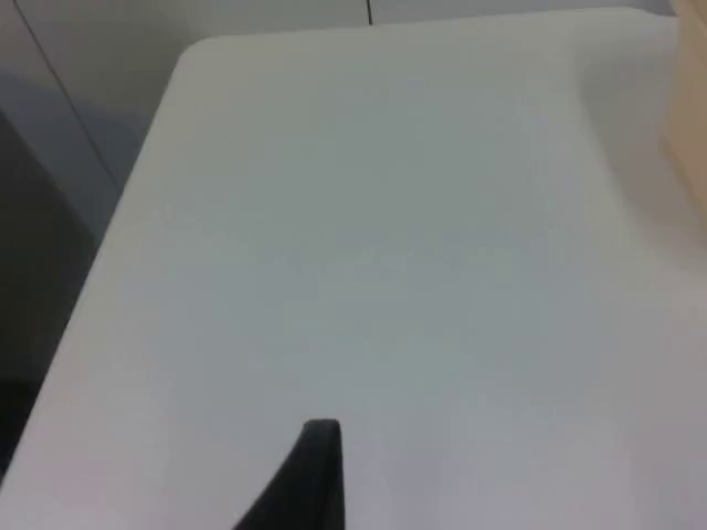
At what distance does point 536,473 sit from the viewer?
40.0cm

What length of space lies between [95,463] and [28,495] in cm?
4.3

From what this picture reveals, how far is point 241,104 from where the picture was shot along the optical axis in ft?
2.274

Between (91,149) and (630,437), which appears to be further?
(91,149)

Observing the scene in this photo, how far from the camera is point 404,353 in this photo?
46.6 cm

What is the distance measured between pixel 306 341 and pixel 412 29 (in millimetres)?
426

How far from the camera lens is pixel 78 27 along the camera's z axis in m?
0.794

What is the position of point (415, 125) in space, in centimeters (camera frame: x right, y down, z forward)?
(5.4, -14.2, 63.6)

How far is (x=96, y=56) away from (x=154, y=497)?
60.2 cm

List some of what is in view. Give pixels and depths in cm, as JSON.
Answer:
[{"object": "box", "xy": [687, 142], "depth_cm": 52.8}]

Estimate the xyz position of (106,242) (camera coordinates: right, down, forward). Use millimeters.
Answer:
(-214, -30, 580)

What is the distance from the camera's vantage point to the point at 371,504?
399 millimetres

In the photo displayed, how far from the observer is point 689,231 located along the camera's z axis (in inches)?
19.99

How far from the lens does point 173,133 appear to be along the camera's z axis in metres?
0.674

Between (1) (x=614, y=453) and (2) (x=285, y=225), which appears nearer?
(1) (x=614, y=453)

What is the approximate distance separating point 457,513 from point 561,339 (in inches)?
5.56

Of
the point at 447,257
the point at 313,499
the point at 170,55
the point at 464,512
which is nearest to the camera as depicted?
the point at 313,499

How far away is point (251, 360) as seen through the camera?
47.7 cm
